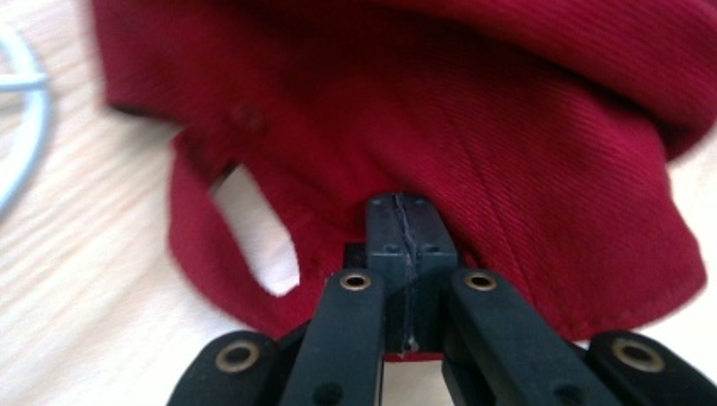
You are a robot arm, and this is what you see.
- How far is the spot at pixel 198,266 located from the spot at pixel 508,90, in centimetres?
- That's roughly 9.4 cm.
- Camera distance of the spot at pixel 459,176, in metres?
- The spot at pixel 459,176 sits about 0.089 m away.
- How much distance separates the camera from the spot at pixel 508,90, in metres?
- Roughly 0.086 m.
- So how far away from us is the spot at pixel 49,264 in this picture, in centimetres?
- The camera is 10.7 cm from the spot at pixel 49,264.
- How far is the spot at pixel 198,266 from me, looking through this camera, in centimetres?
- Around 10.5 cm.
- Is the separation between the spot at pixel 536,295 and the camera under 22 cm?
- yes
